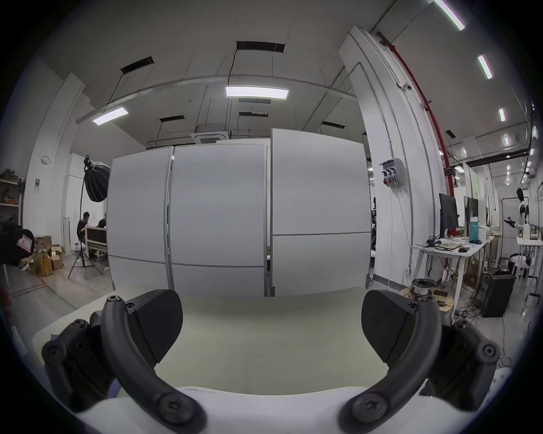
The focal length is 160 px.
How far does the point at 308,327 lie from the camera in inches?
27.98

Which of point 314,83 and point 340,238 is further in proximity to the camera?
point 314,83

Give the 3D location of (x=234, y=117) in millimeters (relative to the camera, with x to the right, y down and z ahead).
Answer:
(-1617, -4375, 6105)

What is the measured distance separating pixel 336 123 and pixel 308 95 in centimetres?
243.6

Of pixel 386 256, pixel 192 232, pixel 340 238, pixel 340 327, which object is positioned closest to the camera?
pixel 340 327

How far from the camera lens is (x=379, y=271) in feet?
6.983

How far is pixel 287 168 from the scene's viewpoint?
5.061 feet

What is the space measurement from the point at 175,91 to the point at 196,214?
5757 mm

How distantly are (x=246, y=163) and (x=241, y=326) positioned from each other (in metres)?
1.357

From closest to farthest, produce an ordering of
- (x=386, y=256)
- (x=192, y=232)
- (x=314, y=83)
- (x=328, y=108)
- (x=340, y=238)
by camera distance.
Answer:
(x=192, y=232), (x=340, y=238), (x=386, y=256), (x=314, y=83), (x=328, y=108)

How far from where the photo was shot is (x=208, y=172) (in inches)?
57.19

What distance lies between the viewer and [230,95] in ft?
8.265

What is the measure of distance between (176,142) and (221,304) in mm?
8835

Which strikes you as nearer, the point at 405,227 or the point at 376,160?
the point at 405,227

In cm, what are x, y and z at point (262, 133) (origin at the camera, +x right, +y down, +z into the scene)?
(-42.6, -419.9, 738.9)

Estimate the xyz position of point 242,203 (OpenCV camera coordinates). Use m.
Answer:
(-0.270, -0.127, 1.487)

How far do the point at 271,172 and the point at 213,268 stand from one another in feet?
3.570

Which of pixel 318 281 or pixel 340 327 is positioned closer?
pixel 340 327

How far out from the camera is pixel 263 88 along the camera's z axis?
2392 millimetres

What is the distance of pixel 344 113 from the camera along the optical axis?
18.480ft

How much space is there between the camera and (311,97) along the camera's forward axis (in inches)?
191.72

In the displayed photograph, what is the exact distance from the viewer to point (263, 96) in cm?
261.9

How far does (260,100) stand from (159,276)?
6.369 metres
